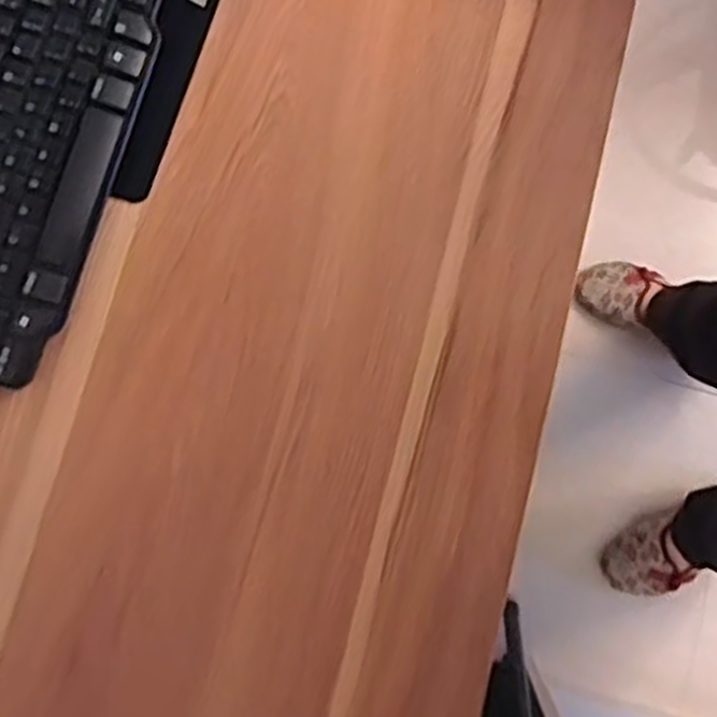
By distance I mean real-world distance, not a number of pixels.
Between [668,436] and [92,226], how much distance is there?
94.1 centimetres

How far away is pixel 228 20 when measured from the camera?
0.559m

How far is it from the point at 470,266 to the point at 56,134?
11.12 inches

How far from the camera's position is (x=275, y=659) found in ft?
1.856

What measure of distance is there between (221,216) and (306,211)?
0.184 ft

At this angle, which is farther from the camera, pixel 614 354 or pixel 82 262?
pixel 614 354

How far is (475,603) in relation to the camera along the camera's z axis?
1.809 feet

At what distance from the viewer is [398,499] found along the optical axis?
566 millimetres

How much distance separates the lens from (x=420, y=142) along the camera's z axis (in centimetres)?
55.6

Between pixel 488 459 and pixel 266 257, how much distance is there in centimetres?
19.4

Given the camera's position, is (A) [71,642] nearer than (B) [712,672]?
Yes

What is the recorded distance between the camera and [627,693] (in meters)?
1.209

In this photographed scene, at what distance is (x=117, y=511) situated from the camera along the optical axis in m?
0.568

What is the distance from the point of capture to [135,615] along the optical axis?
562 millimetres

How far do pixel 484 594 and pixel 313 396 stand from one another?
0.529ft

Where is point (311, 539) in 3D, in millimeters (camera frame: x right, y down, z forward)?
(-29, 111, 574)

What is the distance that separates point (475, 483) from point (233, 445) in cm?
15.8

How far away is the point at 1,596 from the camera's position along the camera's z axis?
55.3 cm

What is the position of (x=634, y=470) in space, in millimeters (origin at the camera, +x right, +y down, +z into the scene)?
(396, 152, 1247)

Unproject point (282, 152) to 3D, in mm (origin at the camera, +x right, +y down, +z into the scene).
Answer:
(-51, -139, 556)

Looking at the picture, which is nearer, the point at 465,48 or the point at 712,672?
the point at 465,48
